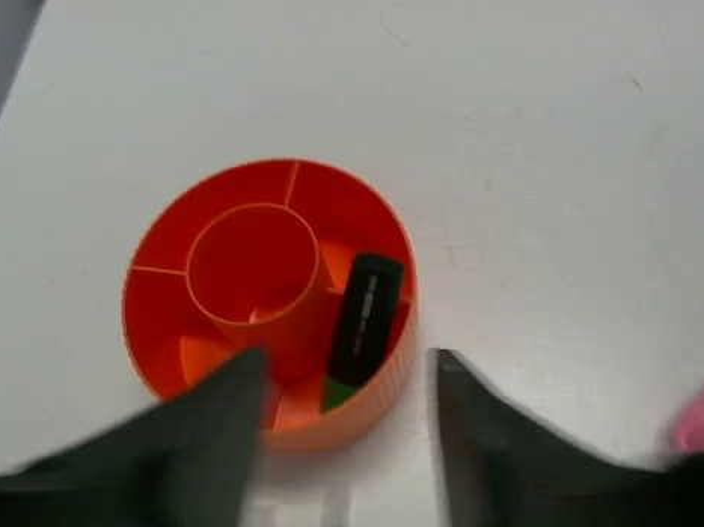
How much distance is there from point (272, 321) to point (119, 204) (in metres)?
0.241

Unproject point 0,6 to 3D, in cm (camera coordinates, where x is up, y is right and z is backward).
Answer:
(23.6, -32.3, -56.1)

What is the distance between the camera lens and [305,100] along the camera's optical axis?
18.36 inches

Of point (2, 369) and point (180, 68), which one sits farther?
point (180, 68)

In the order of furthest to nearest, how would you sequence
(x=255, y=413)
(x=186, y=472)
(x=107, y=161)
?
(x=107, y=161), (x=255, y=413), (x=186, y=472)

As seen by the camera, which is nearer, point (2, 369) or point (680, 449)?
point (680, 449)

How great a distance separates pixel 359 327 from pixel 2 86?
47.0 centimetres

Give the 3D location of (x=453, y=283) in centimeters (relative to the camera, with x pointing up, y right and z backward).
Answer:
(-1.3, 6.6, -38.2)

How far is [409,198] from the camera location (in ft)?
1.362

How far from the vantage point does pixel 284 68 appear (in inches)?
19.05

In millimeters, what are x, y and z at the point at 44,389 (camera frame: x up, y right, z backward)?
(-83, -202, -389)

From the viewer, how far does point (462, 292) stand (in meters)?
0.378

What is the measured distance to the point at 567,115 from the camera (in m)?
0.427

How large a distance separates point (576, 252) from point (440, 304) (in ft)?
0.312

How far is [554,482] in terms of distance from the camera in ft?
0.213

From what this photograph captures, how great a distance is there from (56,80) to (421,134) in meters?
0.316

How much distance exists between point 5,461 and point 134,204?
19.4cm

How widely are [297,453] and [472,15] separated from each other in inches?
14.34

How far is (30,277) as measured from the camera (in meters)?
0.428

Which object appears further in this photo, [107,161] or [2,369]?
[107,161]

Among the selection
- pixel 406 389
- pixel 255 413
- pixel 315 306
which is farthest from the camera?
pixel 406 389

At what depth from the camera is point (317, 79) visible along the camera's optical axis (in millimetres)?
474

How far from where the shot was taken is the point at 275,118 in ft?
1.517
